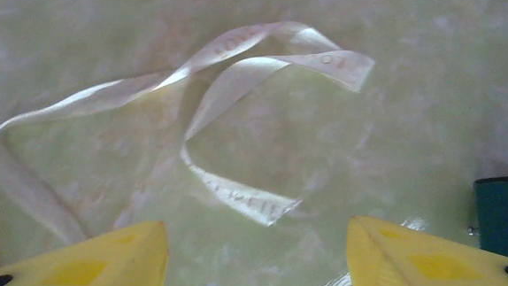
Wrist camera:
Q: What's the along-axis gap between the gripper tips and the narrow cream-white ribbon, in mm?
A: Roughly 189 millimeters
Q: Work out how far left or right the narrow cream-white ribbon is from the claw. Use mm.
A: 52 millimeters right
